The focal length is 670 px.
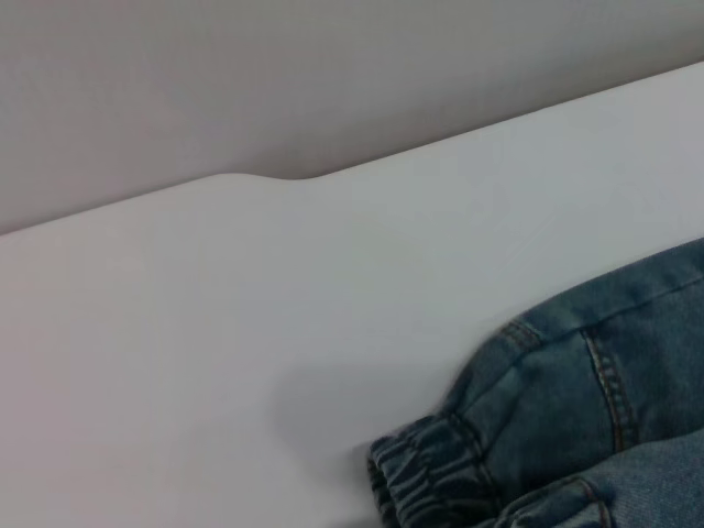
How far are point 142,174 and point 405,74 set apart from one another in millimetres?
165

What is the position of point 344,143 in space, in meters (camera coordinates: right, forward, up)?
(0.000, 0.425, 0.079)

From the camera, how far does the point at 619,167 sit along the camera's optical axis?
391 millimetres

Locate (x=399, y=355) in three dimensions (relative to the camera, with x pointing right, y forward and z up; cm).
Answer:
(2.7, 33.2, -4.4)

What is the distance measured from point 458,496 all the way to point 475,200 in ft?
0.56

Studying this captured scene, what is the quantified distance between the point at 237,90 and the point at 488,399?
209 mm

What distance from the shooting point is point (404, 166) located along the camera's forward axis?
0.40 metres

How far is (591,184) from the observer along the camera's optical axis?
0.39 m

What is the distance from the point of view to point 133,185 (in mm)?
397

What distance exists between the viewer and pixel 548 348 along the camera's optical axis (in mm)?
313

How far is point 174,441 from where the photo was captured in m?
0.32

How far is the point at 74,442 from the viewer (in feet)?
1.04

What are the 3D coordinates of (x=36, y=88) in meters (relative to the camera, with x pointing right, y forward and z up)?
(-0.149, 0.327, 0.086)

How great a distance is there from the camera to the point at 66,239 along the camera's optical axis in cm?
38.4

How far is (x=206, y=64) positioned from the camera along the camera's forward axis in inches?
13.64

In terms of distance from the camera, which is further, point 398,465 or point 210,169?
point 210,169

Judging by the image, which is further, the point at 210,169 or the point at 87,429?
the point at 210,169

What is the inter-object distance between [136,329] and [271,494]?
0.11 m

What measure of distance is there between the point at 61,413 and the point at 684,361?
0.968 ft

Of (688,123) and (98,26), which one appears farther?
(688,123)

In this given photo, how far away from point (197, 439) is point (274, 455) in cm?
3.8
